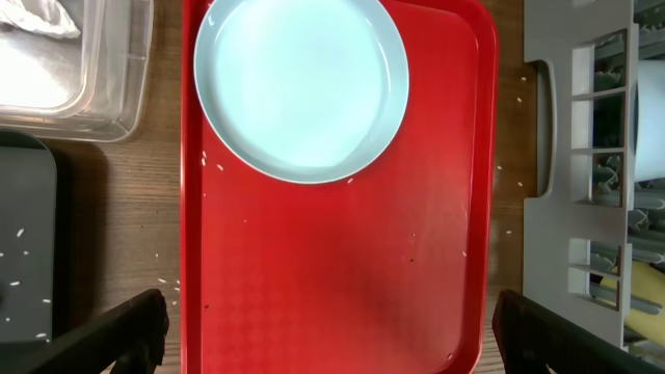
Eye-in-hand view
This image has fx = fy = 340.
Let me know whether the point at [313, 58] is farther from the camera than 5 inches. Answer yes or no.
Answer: yes
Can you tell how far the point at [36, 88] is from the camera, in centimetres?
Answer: Roughly 24.6 centimetres.
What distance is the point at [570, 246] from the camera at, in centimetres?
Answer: The point at [570, 246] sits about 33.7 centimetres away.
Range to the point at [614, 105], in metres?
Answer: Somewhere near 0.298 metres.
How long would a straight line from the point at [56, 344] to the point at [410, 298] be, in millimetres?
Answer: About 322 millimetres apart.
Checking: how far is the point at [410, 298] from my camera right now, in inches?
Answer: 13.6 inches, roughly.
